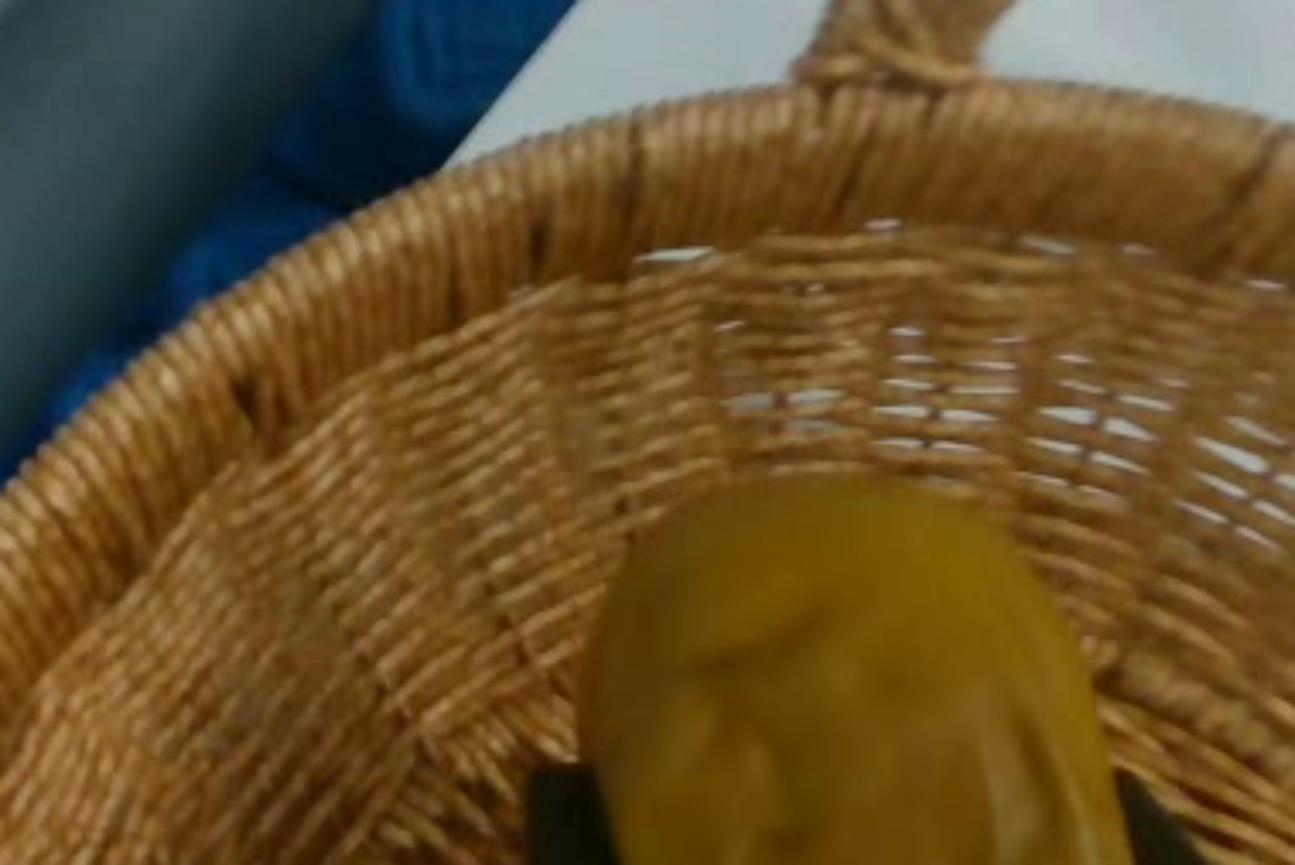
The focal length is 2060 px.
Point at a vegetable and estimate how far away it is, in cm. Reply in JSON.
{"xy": [869, 808], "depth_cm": 15.5}
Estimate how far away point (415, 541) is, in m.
0.272
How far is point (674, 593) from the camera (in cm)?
17.2
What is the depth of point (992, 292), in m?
0.270
